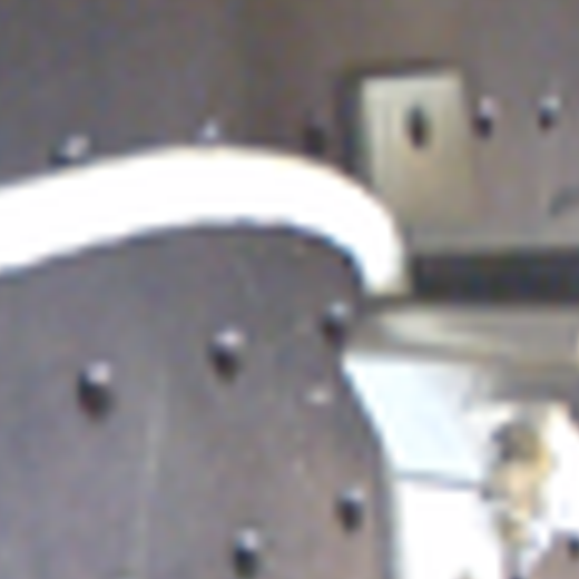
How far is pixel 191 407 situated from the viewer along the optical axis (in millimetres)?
159

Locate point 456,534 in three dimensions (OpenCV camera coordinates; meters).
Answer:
(0.033, 0.036, 0.197)

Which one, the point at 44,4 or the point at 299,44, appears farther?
the point at 299,44

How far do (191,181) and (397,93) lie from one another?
0.194 ft

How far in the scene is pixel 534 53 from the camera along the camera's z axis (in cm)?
22.9

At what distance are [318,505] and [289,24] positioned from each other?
0.205ft

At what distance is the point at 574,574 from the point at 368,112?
103 mm

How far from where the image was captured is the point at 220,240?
0.164 metres

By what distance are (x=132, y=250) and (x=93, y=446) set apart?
0.023 meters

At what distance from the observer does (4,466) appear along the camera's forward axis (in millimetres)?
136

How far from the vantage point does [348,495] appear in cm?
18.4

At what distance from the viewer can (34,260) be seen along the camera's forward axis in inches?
5.54

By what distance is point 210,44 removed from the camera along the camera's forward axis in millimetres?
164

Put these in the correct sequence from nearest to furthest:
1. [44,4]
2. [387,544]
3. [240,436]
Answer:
[44,4]
[240,436]
[387,544]

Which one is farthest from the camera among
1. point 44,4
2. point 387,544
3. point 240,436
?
point 387,544

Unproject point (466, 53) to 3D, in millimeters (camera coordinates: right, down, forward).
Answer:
(37, -37, 211)

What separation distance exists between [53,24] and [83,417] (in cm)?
4.3

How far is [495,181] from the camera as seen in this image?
0.707 ft

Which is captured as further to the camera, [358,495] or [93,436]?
[358,495]

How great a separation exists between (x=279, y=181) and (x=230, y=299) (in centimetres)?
2.1

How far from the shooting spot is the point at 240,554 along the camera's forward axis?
169mm

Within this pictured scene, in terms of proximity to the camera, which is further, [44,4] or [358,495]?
[358,495]

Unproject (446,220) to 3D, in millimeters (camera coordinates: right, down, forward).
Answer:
(30, -10, 199)
